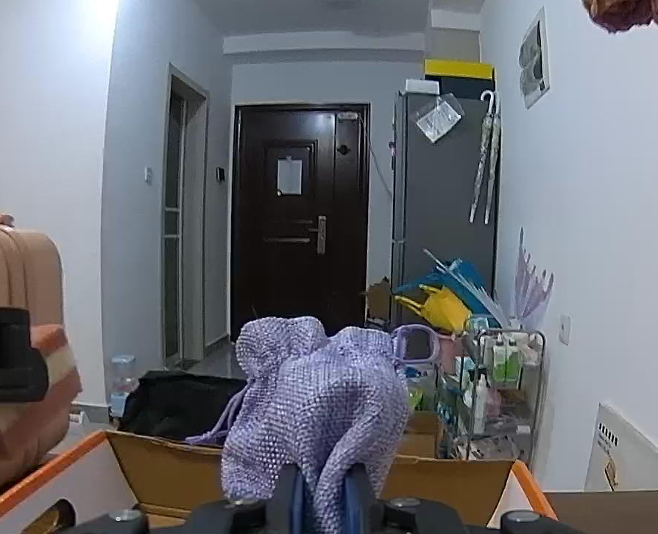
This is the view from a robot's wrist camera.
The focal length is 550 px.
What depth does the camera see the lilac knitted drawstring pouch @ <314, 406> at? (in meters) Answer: approx. 0.15 m
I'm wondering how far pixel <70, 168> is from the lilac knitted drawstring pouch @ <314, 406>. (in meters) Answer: approx. 2.80 m
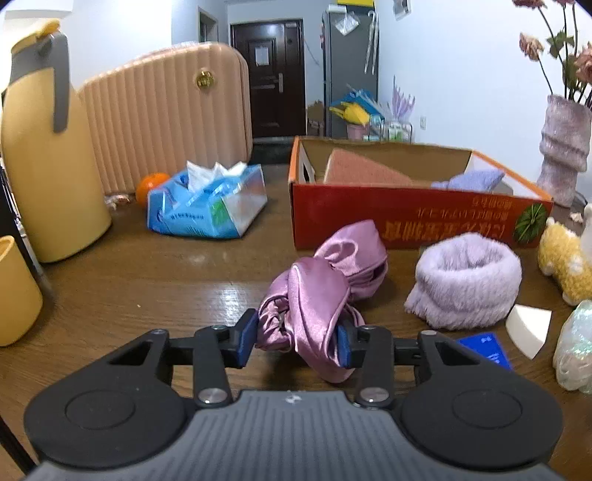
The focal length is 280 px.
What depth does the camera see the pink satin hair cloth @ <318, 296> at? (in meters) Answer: approx. 0.13 m
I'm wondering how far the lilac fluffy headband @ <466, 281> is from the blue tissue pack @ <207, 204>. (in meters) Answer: approx. 0.26 m
